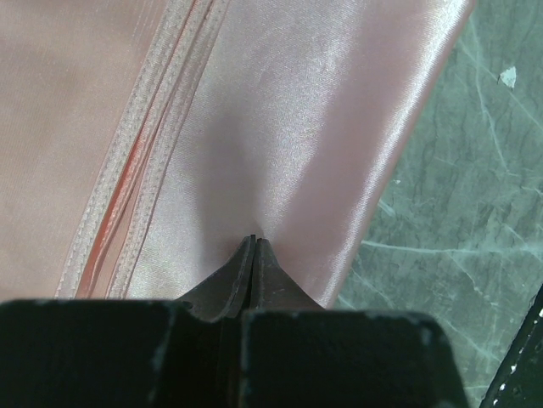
Q1. Guess how far point <292, 178> is from the lens. Tell me briefly.
A1. The distance from the camera to point <292, 178> is 14.5 cm.

Q2. Has point <307, 229> got more than 30 cm of space between it and the camera?
A2. no

Q3. When you look at this picture and think about how far things are from the camera, which would you say is nearer, point <236, 118> or point <484, 369>? Answer in a sentence.
A3. Between point <236, 118> and point <484, 369>, the one closer to the camera is point <236, 118>.

Q4. Need depth of point <102, 39> from the camera. Tell me briefly.
A4. The image puts point <102, 39> at a depth of 12.2 cm.

